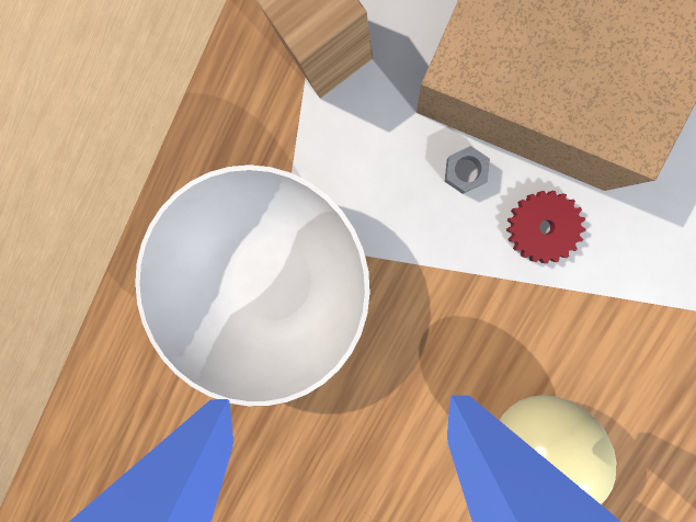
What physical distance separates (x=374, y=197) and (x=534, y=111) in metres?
0.111

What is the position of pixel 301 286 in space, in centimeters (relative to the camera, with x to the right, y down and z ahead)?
(-3.3, 1.8, 29.4)

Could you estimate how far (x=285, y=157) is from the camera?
29.4 centimetres

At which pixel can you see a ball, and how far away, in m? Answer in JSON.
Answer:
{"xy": [567, 441], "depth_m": 0.226}

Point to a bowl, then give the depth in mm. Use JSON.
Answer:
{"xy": [252, 285], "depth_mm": 298}

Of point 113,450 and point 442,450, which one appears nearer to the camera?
point 442,450

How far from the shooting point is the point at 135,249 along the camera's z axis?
0.311 metres

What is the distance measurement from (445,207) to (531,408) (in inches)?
5.36

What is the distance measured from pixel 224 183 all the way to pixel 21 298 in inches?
51.54

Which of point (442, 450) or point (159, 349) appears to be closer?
point (159, 349)

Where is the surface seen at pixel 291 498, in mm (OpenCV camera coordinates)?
(-43, 178, 310)

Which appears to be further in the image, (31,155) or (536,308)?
(31,155)

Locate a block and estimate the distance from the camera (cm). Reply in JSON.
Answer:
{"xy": [321, 36], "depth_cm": 22.5}

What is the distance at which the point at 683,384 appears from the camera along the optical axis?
27.3 cm

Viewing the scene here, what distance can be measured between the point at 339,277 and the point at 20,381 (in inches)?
55.32

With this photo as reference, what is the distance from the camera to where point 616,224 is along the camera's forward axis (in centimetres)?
27.1

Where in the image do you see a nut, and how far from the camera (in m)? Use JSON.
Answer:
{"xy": [476, 160], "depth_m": 0.270}

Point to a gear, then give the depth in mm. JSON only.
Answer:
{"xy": [558, 233], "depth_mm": 267}

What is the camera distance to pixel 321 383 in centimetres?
25.1

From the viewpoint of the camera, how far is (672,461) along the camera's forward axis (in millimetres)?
277

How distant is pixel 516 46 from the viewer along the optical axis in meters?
0.219

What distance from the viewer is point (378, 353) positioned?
0.968 ft
